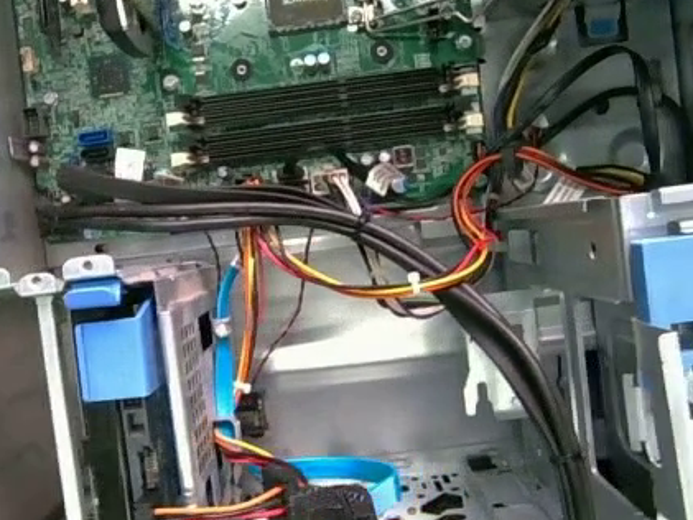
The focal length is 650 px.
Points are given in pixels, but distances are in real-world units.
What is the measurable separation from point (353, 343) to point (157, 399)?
16.4 cm

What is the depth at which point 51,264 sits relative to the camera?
1.163 ft

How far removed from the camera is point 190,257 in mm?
363

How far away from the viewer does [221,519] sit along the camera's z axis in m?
0.211

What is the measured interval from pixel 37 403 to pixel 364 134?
21.9 cm

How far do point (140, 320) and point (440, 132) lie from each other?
0.197m

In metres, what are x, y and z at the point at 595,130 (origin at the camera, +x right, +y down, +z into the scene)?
(0.134, -0.070, 0.360)

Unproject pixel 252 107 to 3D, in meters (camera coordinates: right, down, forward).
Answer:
(-0.050, -0.080, 0.341)

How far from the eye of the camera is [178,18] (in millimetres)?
342

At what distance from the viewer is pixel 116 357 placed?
0.682 ft

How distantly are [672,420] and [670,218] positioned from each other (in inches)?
2.57

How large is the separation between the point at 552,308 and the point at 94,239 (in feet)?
0.834

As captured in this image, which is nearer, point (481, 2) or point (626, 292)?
point (626, 292)

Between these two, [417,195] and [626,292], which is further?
[417,195]

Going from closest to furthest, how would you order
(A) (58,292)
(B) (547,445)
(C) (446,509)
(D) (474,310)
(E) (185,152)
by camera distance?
(A) (58,292), (B) (547,445), (D) (474,310), (C) (446,509), (E) (185,152)

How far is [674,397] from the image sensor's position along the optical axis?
17.4cm

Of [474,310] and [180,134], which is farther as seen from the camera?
[180,134]

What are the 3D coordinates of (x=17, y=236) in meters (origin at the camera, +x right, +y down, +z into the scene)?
(-0.170, -0.012, 0.324)

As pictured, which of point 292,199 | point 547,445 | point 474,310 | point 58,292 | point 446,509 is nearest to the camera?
point 58,292

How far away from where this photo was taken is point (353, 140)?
34.1 cm

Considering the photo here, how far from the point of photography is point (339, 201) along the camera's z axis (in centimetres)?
30.9

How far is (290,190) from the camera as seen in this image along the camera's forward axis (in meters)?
0.294

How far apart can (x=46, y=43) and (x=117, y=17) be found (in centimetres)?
9.2
